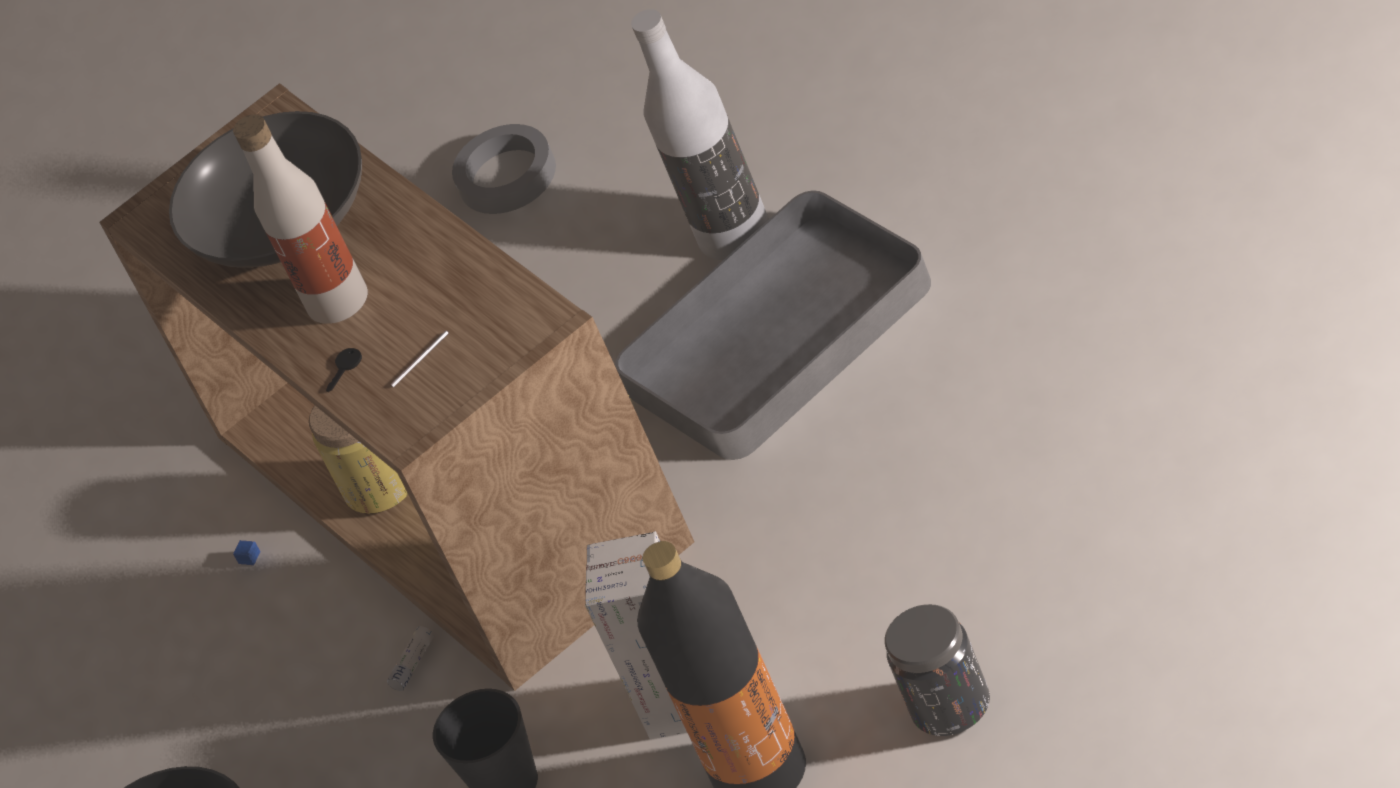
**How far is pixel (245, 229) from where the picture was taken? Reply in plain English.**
Measured from the camera, pixel (245, 229) is 14.6 feet away.

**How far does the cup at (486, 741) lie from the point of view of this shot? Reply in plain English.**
The range from the camera to the cup at (486, 741) is 14.2 feet.

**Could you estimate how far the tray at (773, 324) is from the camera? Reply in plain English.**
The camera's distance to the tray at (773, 324) comes out to 15.2 feet.

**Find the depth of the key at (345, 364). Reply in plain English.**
From the viewpoint of this photo, the key at (345, 364) is 14.1 feet away.

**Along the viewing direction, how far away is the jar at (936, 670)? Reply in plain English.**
Measured from the camera, the jar at (936, 670) is 13.6 feet away.

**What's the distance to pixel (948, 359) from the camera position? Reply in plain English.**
The scene depth at pixel (948, 359) is 14.8 feet.

